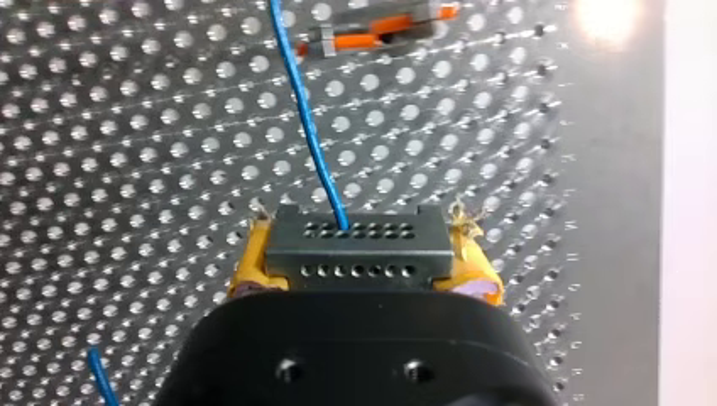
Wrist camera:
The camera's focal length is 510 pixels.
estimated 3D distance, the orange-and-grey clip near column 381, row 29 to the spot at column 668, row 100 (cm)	18
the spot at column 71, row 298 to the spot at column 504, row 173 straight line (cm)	30
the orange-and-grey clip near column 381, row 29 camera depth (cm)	28
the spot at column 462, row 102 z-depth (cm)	31
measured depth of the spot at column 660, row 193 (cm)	31
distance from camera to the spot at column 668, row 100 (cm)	30
